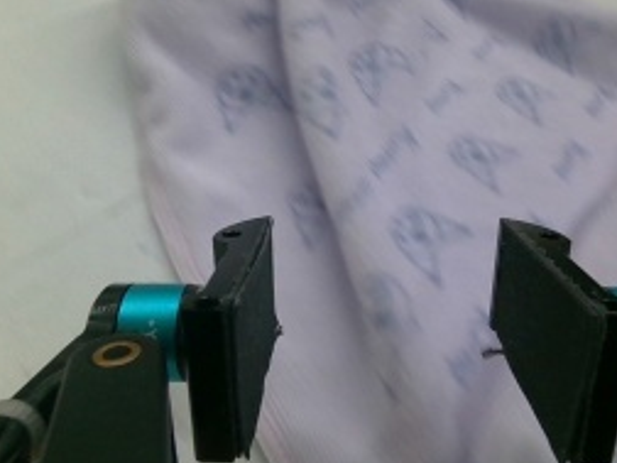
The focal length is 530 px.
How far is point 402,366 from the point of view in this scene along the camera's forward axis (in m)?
0.130

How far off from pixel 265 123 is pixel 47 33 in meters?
0.107

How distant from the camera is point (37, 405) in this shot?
6.8 centimetres

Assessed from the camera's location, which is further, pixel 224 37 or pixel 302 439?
pixel 224 37

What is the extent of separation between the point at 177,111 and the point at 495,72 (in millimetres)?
147

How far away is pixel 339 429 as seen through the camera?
5.44 inches

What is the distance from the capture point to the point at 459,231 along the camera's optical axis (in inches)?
7.00

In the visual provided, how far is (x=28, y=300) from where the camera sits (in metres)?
0.151

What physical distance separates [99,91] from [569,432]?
0.200 meters

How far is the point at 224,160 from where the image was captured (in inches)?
7.59

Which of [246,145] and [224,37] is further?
[224,37]

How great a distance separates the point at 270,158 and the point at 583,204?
0.118 meters

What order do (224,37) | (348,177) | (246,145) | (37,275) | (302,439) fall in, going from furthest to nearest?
(224,37) → (246,145) → (348,177) → (37,275) → (302,439)

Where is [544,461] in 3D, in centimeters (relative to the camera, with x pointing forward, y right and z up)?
(9.9, 4.5, -4.4)

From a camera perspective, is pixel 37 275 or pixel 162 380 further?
pixel 37 275

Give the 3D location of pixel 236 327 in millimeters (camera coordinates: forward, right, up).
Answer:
(74, -10, -13)

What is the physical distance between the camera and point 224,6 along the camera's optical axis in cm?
22.6

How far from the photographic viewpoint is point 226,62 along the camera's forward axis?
0.706 ft

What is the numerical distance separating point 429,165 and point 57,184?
0.129m

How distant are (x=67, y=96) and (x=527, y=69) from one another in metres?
0.204

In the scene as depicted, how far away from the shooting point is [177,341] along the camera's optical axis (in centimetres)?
7.9

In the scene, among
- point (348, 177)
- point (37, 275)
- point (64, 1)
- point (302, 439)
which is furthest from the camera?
point (64, 1)

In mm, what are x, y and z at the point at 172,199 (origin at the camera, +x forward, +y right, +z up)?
(179, -45, 11)
